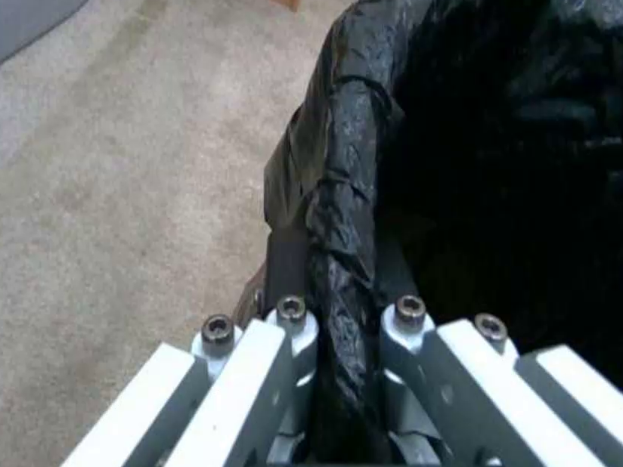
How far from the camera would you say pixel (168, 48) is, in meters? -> 0.669 meters.
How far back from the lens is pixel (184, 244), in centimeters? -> 45.4 centimeters.
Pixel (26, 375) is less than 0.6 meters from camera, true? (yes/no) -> Yes.
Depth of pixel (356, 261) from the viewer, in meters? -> 0.096 meters.
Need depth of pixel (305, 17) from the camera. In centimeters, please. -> 95.7 centimeters.
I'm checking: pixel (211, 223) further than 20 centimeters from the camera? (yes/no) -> Yes.
